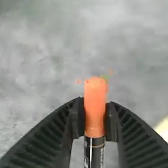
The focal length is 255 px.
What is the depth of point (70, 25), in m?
0.145
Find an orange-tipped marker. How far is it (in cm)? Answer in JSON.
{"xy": [95, 94], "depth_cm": 12.2}
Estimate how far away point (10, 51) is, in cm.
14.7
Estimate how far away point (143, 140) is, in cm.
10.3
